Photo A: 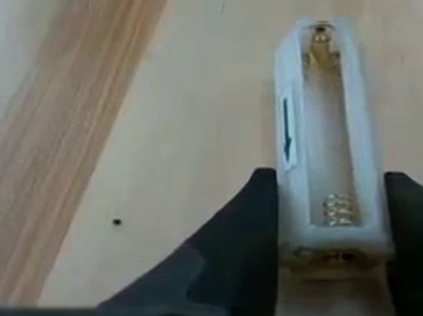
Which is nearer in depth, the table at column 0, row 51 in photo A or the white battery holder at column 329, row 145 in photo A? The white battery holder
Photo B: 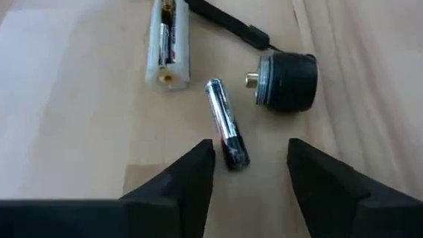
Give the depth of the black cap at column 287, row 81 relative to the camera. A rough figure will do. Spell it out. Ten centimetres
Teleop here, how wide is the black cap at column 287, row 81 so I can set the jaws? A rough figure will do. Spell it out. Three centimetres
